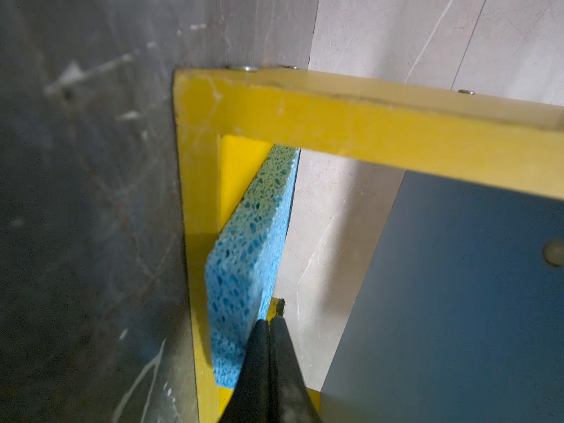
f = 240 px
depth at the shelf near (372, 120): 0.051 meters
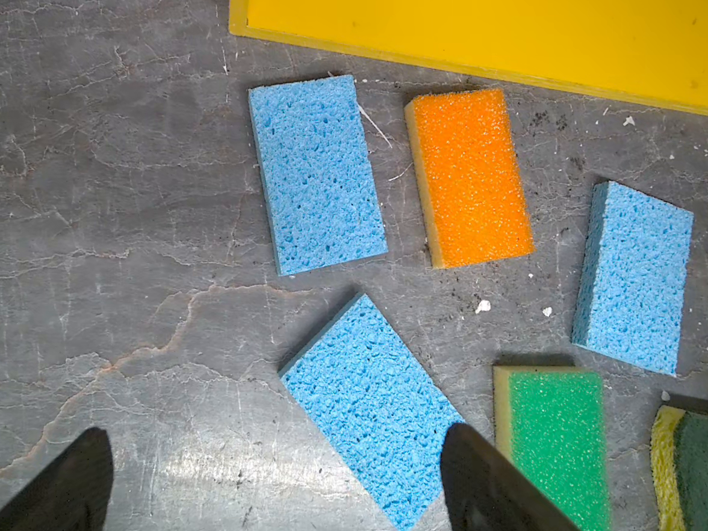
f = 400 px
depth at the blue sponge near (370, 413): 0.273 meters
